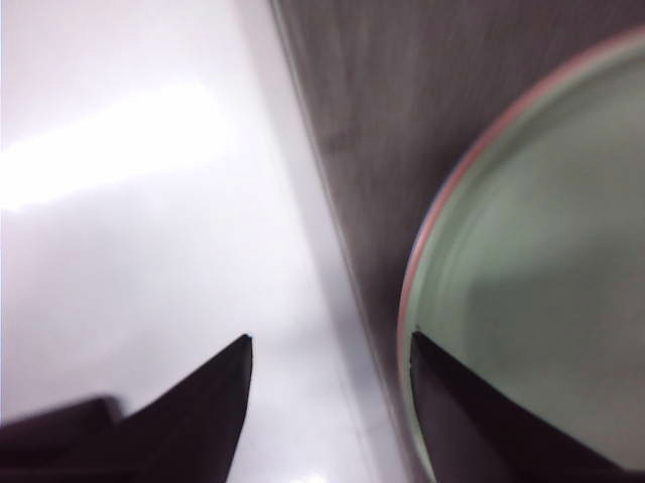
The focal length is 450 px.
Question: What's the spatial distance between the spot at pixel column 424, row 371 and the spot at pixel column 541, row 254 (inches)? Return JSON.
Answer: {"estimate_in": 3.6}

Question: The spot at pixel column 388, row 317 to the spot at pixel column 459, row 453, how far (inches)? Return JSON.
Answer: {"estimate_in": 4.4}

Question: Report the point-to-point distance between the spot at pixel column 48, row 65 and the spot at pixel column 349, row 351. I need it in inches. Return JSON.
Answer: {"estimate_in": 6.6}

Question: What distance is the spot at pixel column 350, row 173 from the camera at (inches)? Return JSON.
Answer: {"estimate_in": 7.3}

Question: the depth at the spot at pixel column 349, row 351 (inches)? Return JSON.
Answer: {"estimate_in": 8.0}

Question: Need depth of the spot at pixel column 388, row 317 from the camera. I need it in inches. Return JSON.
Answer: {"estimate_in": 7.8}

